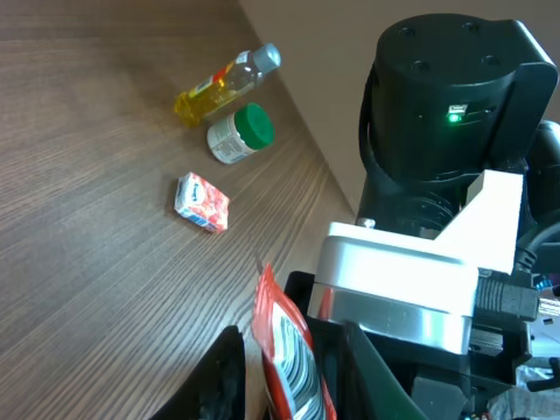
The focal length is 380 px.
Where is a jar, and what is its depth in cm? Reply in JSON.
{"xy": [240, 134], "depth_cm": 54.2}
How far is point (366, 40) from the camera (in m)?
0.81
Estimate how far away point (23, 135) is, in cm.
34.2
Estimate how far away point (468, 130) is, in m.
0.15
